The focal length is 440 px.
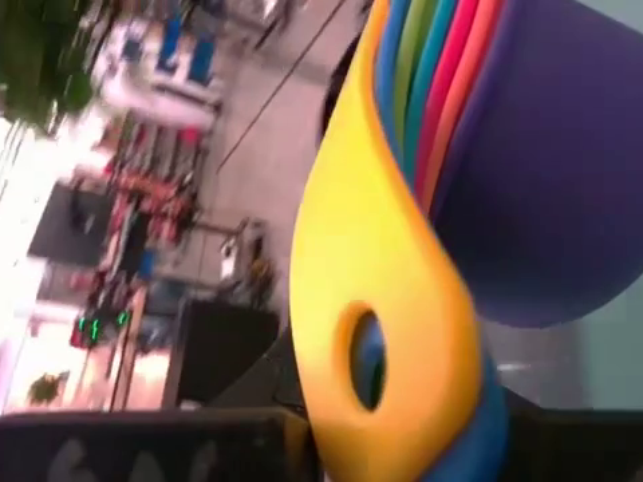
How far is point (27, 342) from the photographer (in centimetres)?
338.2

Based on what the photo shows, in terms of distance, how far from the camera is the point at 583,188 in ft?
0.276

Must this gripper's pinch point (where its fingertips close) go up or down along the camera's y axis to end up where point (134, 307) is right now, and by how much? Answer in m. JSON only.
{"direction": "down", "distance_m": 0.372}

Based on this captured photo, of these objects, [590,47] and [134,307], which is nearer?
[590,47]

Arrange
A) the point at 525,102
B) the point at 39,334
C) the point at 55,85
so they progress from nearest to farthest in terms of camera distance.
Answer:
the point at 525,102 → the point at 55,85 → the point at 39,334

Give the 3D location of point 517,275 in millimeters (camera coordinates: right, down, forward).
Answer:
(41, 7, 92)

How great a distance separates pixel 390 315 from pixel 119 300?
3272 mm

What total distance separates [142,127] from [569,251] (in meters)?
4.955

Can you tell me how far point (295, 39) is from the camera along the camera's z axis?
3743mm

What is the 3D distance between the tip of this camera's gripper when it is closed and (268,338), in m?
2.449

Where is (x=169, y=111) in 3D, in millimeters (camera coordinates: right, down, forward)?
(-1635, -1386, 4607)

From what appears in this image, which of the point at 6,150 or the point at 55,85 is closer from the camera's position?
the point at 55,85

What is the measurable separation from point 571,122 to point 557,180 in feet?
0.035

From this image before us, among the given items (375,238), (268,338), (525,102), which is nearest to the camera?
(375,238)

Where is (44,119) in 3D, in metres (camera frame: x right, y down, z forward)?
(-0.147, -0.064, 0.225)

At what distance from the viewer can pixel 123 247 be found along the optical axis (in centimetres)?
301.5

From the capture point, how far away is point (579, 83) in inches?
3.23

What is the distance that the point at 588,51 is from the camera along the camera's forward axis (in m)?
0.084

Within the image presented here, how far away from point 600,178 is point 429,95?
3.9 cm

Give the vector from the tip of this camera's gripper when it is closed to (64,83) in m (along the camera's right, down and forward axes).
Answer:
(-0.137, -0.100, 0.105)

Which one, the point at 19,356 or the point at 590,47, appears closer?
the point at 590,47

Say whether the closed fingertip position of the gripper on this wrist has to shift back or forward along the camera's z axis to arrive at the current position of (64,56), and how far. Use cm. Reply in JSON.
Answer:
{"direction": "forward", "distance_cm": 9.7}

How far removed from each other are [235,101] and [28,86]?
4.908m

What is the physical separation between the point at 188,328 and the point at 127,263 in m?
1.067

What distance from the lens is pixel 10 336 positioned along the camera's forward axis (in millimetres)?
3559

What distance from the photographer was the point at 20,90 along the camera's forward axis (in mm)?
205

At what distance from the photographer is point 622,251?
0.089 meters
